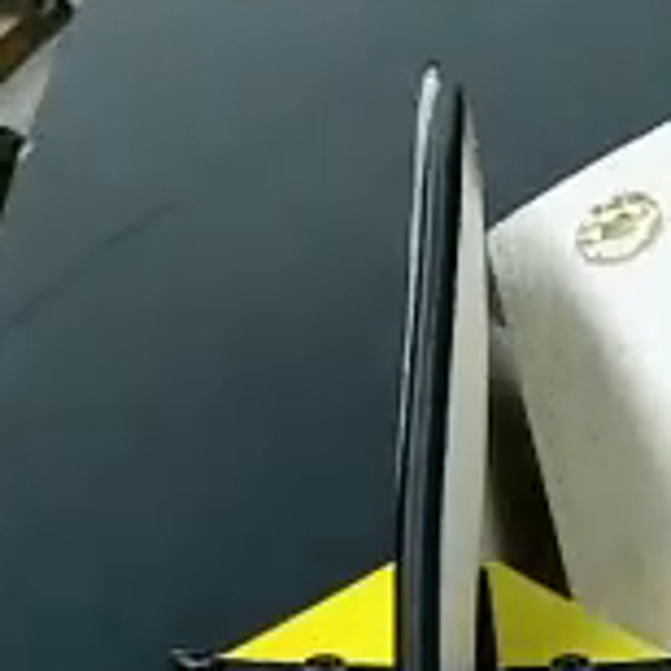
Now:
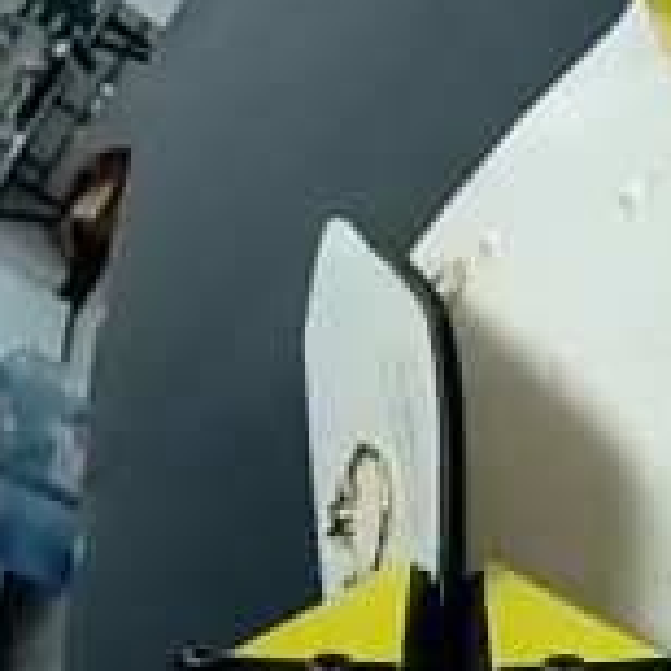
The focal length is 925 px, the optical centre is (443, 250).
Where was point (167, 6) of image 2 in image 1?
out of view
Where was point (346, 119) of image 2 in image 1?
[397, 25]
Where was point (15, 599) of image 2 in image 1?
out of view
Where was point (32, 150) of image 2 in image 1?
out of view
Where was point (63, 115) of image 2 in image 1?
out of view
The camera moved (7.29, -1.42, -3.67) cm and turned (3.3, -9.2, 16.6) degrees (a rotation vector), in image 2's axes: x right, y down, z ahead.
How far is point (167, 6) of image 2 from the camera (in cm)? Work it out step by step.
Same point in image 1: out of view, so can't triangulate
Estimated depth ≈ 149.7 cm
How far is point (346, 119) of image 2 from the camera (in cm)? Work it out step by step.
Same point in image 1: (397, 25)
Lens distortion: small
With the camera's turn undone = (397, 25) rotated by (-3.3, 9.2, -16.6) degrees = (489, 81)
Parallax in x = 489 - 346 = 143 px
Pixels from centre = 489 - 443 = 46 px
Depth = (focal length * move right - pixels from centre * move ahead) / parallax = (925 * 7.29 - 46 * (-3.67)) / 143 = (6743.25 - (-168.82)) / 143 = 6912.07 / 143 = 48.3 cm
